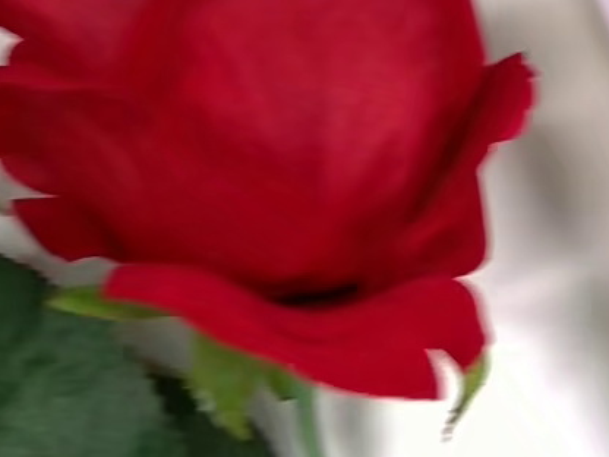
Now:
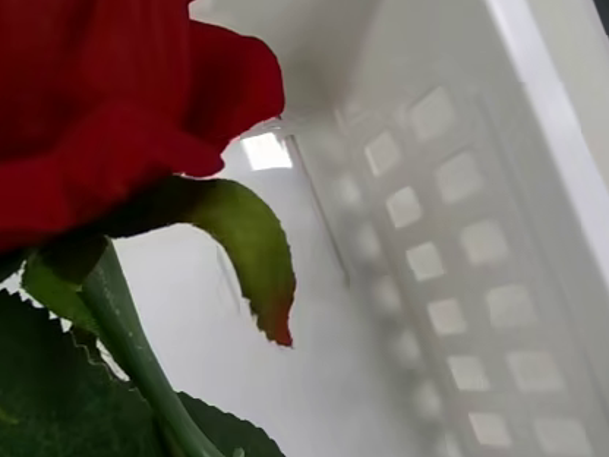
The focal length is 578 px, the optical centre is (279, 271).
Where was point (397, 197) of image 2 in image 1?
out of view
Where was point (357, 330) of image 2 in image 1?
out of view
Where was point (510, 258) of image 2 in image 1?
out of view
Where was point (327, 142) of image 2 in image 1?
out of view
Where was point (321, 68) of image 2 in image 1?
out of view
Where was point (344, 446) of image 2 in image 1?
out of view
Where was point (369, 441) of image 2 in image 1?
out of view
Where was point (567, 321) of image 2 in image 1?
out of view
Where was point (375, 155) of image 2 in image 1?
out of view
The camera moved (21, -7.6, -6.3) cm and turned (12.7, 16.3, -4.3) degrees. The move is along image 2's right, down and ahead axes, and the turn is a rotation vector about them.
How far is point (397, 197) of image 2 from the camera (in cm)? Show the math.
In image 1: out of view, so can't triangulate
Depth by eye ~ 24.7 cm
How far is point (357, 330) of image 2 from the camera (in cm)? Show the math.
In image 1: out of view, so can't triangulate
Depth by eye ~ 25.7 cm
